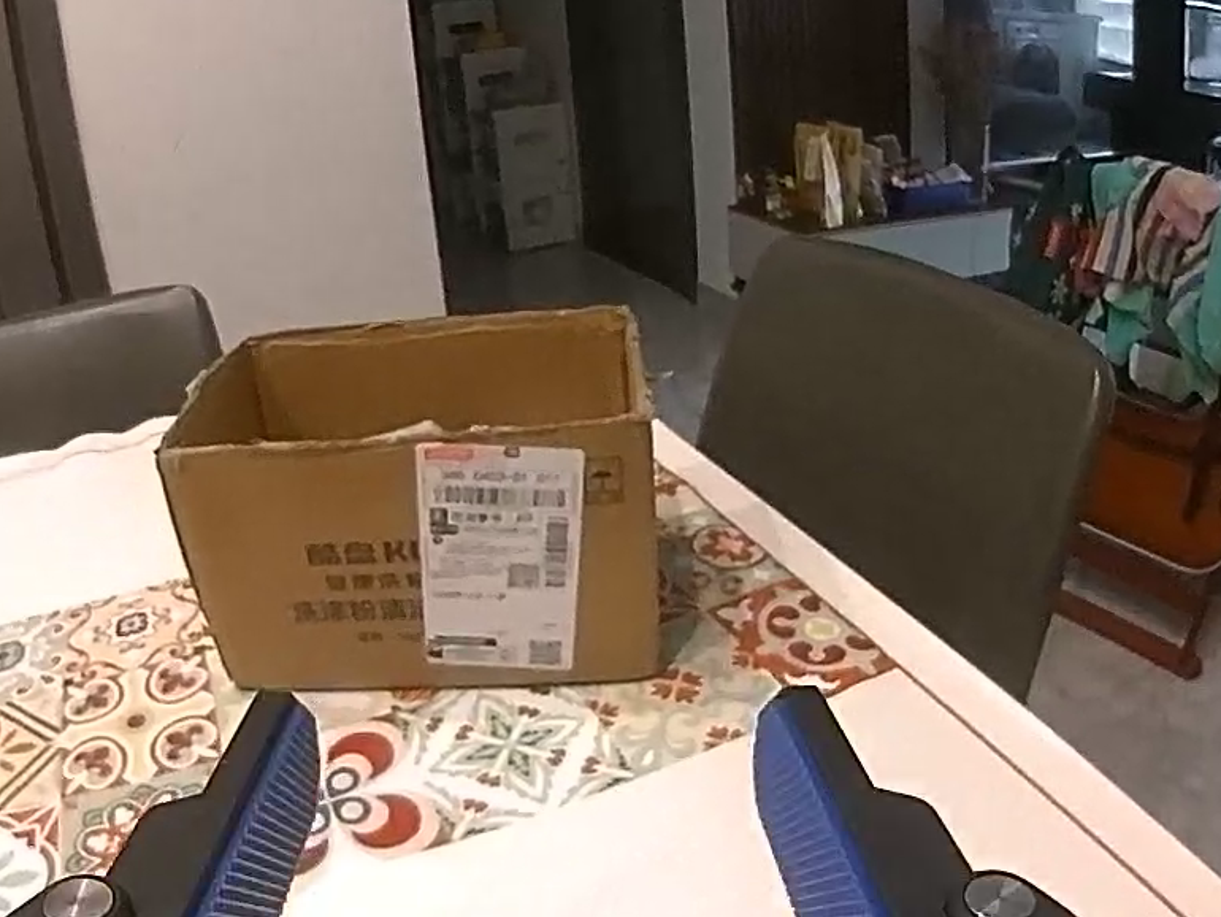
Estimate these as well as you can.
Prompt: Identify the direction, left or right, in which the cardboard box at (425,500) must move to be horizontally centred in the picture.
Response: Right.

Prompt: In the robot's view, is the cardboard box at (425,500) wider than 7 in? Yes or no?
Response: Yes.

